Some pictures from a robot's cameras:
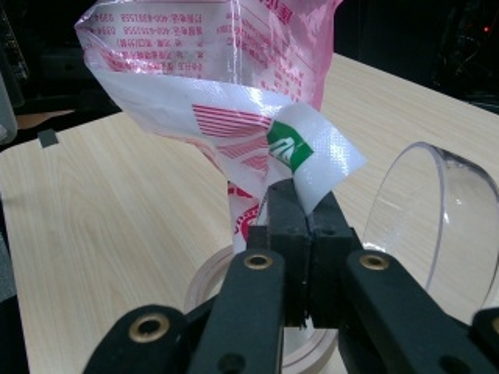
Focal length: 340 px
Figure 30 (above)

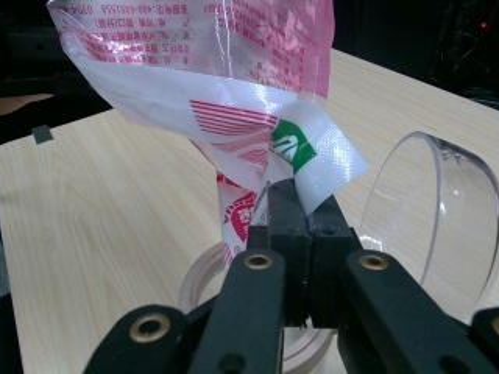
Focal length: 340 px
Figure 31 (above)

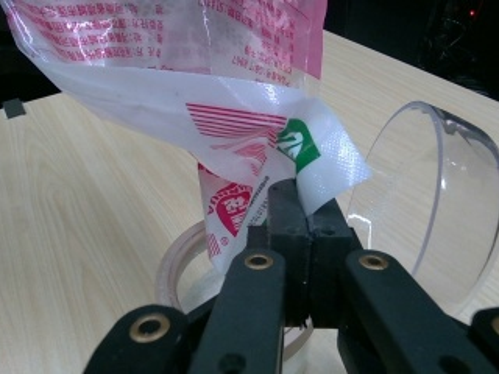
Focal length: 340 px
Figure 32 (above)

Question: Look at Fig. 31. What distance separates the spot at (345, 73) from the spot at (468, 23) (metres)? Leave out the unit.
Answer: 1.556

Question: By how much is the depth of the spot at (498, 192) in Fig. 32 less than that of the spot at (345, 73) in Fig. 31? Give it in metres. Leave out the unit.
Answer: 0.488

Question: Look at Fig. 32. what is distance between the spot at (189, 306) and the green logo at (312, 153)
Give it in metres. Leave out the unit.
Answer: 0.185

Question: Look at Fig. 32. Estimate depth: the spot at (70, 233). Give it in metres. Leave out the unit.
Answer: 0.301

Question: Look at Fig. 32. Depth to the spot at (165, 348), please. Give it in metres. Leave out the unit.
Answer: 0.055

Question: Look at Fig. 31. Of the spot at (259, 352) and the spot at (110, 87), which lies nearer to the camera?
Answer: spot at (259, 352)

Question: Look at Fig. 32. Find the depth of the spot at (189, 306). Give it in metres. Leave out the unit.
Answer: 0.248

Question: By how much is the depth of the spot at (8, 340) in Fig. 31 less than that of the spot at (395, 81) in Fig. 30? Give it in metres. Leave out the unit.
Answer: 0.190

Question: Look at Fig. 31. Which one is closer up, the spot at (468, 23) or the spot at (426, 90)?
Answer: spot at (426, 90)

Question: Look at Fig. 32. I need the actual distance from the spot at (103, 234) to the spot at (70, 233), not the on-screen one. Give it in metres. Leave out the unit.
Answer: 0.029

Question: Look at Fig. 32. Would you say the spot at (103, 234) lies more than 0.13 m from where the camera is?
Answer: Yes.

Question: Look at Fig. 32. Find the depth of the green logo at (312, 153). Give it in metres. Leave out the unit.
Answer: 0.104

